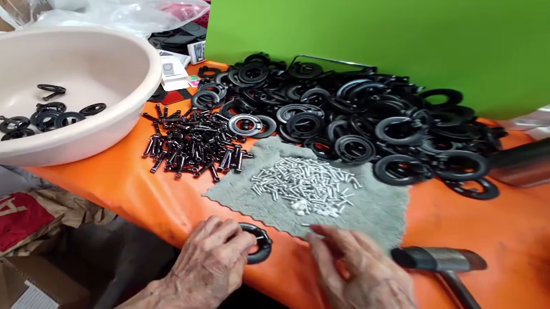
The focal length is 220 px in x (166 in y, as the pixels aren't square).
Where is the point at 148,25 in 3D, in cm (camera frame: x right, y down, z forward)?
(-25.8, -39.6, 40.9)

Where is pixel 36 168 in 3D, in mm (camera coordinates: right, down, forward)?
(-370, 40, 236)

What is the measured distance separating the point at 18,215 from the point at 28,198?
0.065m

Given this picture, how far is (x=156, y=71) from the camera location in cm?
26.1

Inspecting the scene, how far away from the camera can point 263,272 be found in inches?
11.52

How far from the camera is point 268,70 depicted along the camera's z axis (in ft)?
1.614

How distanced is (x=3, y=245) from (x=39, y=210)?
0.418 feet

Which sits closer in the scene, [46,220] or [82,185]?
[82,185]

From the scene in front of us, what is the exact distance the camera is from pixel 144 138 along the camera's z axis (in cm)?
34.0

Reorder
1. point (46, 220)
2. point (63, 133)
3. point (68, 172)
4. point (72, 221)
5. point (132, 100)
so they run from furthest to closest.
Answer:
point (72, 221) → point (46, 220) → point (68, 172) → point (132, 100) → point (63, 133)

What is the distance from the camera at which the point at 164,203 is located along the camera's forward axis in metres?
0.289

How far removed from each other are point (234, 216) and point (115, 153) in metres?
0.230

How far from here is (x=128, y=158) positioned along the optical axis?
30.4 cm

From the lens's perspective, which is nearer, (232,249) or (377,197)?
(232,249)

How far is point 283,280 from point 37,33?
0.647 metres

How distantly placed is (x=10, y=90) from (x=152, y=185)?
0.394 meters

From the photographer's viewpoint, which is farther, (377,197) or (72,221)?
(72,221)

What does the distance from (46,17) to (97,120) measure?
1.450ft

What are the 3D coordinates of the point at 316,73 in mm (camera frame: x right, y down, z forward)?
(76, -215, 509)

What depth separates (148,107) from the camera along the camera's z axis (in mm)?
389

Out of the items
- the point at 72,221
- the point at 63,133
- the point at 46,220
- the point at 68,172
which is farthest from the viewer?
the point at 72,221

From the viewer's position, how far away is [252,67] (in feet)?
1.593

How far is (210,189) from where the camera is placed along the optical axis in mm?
329
